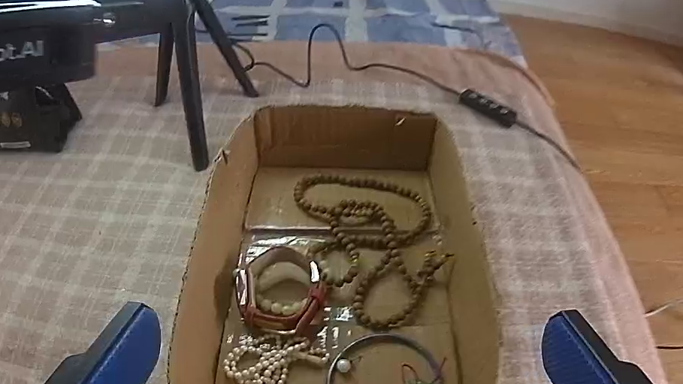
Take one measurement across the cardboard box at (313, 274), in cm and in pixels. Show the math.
Real size ≈ 18.4 cm
Edge pixels: (186, 270), (492, 280)
Size in pixels = √((492 - 186)² + (280 - 270)²) = 306 px
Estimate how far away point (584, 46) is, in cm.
148.7
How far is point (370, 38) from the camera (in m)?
0.67
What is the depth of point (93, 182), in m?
0.40
